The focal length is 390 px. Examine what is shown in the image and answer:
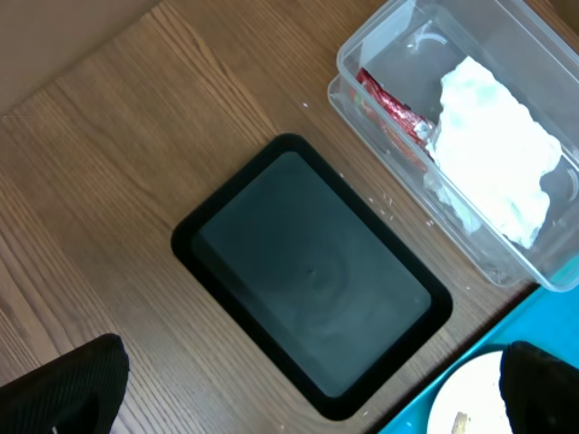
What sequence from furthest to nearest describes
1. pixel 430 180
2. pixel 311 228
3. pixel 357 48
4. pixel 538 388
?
pixel 311 228 > pixel 430 180 > pixel 357 48 > pixel 538 388

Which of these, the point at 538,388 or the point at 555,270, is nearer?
the point at 538,388

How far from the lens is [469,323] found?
0.438 metres

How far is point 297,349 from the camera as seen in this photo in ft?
1.445

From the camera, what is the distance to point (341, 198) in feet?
1.505

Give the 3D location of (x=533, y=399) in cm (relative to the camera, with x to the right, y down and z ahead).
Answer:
(5.2, 3.9, 7.9)

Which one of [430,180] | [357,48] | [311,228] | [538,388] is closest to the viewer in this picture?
[538,388]

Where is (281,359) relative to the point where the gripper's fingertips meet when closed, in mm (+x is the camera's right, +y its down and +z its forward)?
(-14, 126, 345)

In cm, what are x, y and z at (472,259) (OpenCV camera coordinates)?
(21.5, 5.0, 44.6)

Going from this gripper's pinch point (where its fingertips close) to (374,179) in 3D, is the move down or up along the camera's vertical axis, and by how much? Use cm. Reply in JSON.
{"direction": "up", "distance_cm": 7.9}

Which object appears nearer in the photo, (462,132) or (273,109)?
(462,132)

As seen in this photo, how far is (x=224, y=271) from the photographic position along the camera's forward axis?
453 mm

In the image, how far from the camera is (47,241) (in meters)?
0.465

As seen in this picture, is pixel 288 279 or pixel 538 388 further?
pixel 288 279

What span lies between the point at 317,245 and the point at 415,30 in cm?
29.1

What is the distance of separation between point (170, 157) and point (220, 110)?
8.1cm

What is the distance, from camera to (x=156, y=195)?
0.467 meters

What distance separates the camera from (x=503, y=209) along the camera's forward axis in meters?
0.434

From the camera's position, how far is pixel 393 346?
43.6 centimetres

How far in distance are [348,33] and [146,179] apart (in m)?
0.303

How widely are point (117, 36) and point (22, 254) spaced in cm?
28.1

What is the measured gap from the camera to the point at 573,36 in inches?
18.86

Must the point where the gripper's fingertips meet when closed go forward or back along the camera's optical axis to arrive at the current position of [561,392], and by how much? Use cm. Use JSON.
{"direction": "back", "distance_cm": 2.5}

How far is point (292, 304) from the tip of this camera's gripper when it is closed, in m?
0.357

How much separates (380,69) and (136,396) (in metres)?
0.472

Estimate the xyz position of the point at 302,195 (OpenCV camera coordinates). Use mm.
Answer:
(15, -25, 461)
